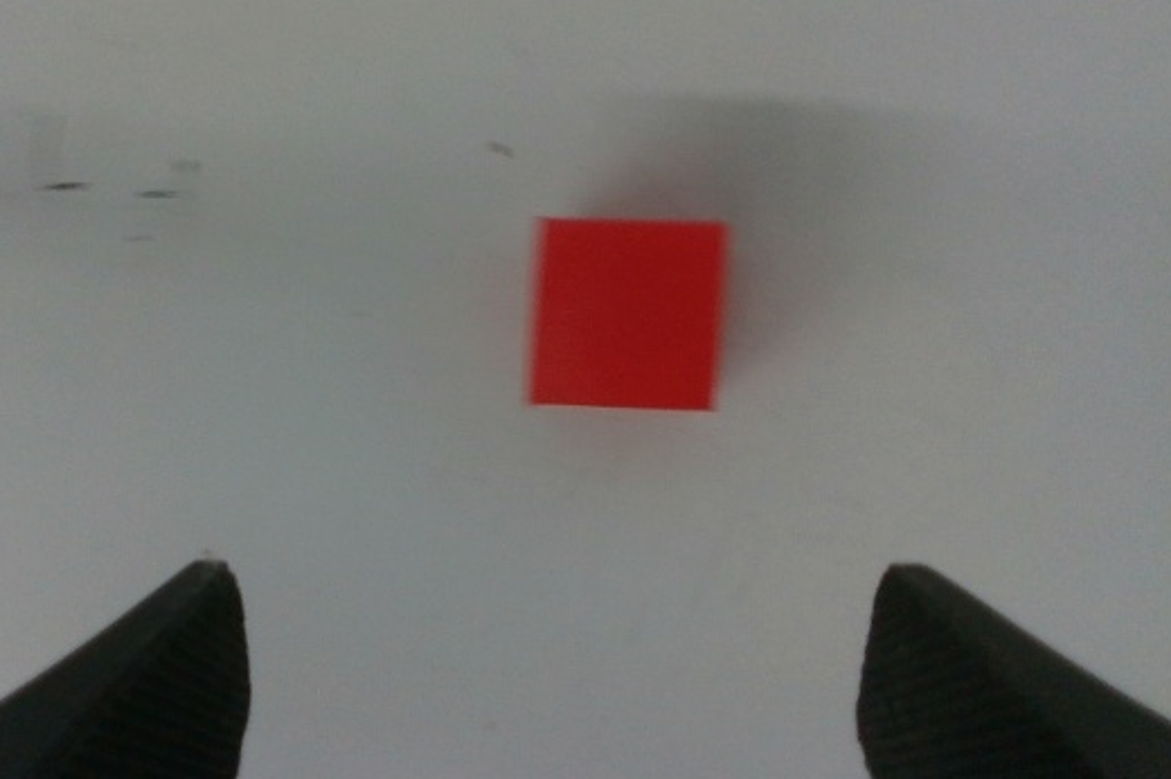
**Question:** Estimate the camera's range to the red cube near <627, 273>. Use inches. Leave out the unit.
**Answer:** 10.4

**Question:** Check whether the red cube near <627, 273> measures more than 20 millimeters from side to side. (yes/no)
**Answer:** yes

